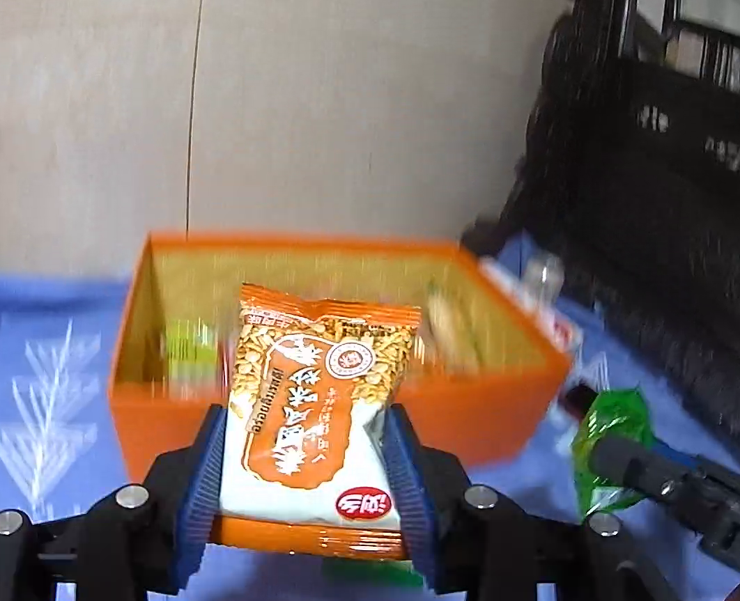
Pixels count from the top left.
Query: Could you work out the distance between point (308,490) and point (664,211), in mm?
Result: 634 millimetres
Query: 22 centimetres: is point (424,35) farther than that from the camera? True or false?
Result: True
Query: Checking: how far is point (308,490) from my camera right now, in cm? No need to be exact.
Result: 10 centimetres
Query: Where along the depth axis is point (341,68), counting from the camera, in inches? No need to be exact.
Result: 18 inches
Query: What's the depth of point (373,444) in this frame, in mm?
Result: 106 millimetres
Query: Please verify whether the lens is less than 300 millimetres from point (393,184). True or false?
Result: False
